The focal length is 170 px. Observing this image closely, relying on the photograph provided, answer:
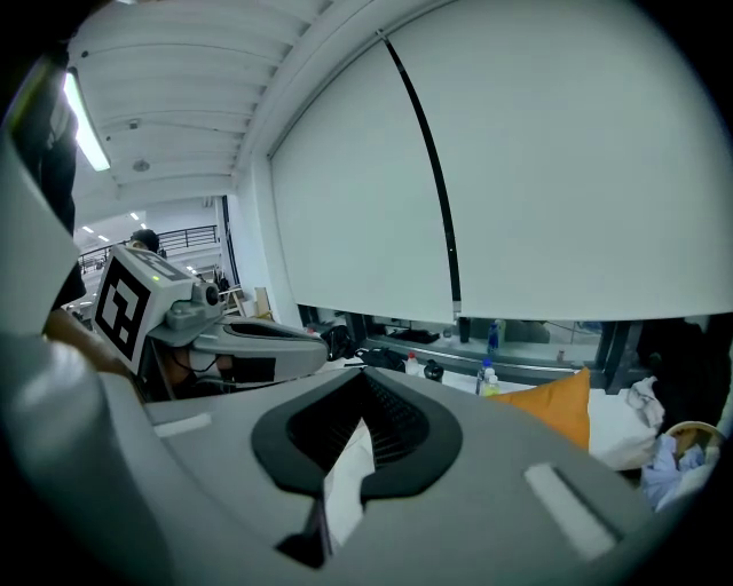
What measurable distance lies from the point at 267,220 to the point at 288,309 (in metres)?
1.050

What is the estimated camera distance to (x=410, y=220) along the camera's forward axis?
780 mm

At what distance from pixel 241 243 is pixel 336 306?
240.4 centimetres

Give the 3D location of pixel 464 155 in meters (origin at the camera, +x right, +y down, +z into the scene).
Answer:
(0.398, -0.549, 0.539)

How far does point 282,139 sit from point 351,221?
1454 millimetres

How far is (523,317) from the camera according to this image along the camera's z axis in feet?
1.776

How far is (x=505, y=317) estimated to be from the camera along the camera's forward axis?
592 millimetres

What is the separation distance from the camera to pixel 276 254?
182.0 cm

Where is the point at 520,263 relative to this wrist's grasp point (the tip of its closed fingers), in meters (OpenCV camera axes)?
(0.583, -0.155, 0.412)

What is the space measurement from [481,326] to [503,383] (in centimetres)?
51.5

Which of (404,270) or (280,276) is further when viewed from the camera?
(280,276)

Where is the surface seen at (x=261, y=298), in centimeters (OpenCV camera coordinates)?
(-148.2, 10.0, 227.5)

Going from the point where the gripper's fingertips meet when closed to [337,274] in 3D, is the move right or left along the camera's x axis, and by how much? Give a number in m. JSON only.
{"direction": "left", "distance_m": 0.200}

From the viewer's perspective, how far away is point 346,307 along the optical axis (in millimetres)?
1282

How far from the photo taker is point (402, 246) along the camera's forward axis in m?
0.847

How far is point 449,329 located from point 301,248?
1.451 meters

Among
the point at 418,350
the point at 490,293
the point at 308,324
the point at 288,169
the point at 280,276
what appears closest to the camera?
the point at 490,293

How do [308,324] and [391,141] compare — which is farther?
[308,324]

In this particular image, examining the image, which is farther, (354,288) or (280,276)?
(280,276)

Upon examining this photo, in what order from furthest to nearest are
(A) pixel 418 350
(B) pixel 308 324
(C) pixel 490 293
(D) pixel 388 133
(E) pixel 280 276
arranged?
(B) pixel 308 324 → (E) pixel 280 276 → (A) pixel 418 350 → (D) pixel 388 133 → (C) pixel 490 293

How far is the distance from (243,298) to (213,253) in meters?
3.309

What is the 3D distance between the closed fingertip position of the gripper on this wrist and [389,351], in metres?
1.137

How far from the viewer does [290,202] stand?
1.505 m

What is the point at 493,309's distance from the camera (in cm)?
62.5

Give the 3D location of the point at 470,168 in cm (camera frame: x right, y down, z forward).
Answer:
(41.4, -48.6, 54.5)

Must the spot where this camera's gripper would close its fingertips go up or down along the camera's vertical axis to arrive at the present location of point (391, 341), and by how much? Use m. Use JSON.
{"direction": "down", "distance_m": 0.348}

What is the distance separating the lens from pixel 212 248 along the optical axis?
4728mm
